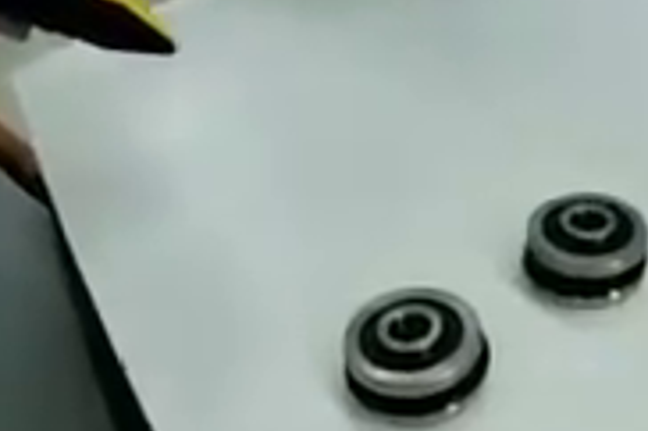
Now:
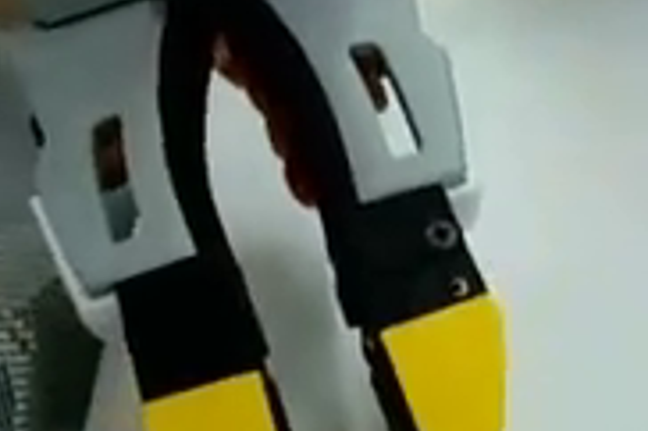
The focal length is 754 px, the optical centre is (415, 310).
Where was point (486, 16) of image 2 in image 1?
out of view
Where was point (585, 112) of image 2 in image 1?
[364, 51]
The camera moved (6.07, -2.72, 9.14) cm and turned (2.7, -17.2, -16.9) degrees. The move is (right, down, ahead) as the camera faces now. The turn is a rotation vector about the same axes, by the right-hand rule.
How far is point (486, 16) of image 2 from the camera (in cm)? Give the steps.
In image 1: out of view, so can't triangulate
Estimated depth ≈ 43.5 cm
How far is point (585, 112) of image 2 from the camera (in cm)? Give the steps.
In image 1: (364, 51)
Lens distortion: too large to triangulate
Estimated depth ≈ 31.1 cm
